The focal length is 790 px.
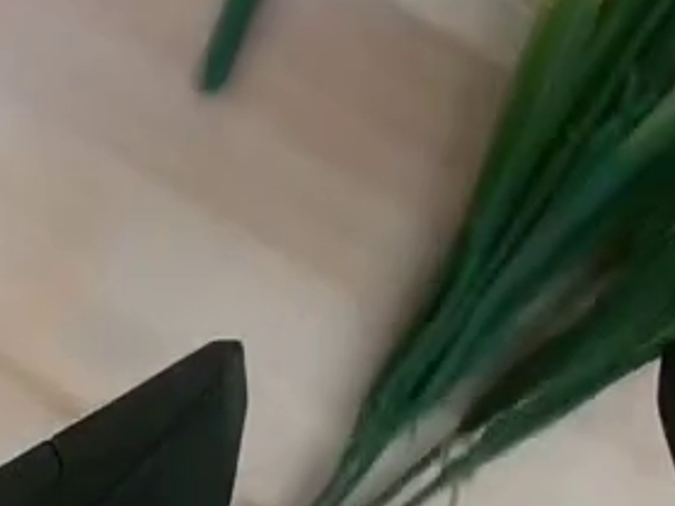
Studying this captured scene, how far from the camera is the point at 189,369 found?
9.5 centimetres

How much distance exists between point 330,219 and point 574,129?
4.5cm

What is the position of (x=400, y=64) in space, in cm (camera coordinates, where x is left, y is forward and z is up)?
(-1.0, 12.7, 3.1)

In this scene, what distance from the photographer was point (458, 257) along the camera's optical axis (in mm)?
136

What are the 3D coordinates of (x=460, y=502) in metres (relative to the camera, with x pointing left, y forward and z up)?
(-0.026, 0.164, -0.052)

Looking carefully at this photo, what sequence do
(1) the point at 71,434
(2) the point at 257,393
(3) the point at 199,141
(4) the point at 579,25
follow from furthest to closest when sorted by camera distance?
(2) the point at 257,393, (3) the point at 199,141, (4) the point at 579,25, (1) the point at 71,434

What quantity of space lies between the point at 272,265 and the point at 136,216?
0.087ft

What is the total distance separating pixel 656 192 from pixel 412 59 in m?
0.046

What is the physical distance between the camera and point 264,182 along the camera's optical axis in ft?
0.461

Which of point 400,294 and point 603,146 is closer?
point 603,146

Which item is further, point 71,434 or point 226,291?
point 226,291

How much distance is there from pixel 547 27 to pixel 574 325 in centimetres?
5.3

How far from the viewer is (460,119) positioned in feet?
0.423

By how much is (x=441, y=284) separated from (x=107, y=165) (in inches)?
2.51

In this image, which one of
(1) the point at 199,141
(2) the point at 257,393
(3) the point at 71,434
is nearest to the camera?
(3) the point at 71,434

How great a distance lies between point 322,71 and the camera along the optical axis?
13.0 cm

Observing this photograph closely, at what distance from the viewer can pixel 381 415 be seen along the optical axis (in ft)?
0.500

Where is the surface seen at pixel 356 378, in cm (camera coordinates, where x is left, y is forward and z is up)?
(-0.4, 15.5, -2.5)

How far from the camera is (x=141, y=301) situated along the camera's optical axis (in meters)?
0.156

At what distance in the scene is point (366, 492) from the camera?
0.166m

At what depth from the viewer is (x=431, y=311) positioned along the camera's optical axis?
14.2 cm

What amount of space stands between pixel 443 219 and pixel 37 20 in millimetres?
77

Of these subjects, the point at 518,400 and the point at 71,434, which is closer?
the point at 71,434
